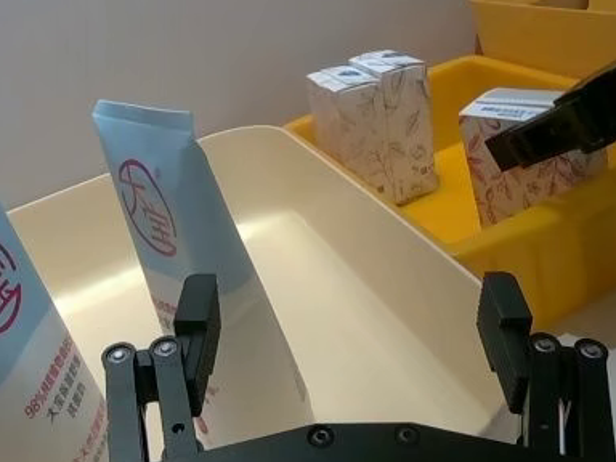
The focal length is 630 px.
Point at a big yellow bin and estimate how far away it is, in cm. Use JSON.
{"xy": [607, 231], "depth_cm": 31.2}
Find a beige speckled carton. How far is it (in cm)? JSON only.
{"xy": [400, 74], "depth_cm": 42.7}
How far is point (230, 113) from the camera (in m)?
0.49
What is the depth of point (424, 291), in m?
0.29
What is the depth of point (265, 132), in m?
0.47
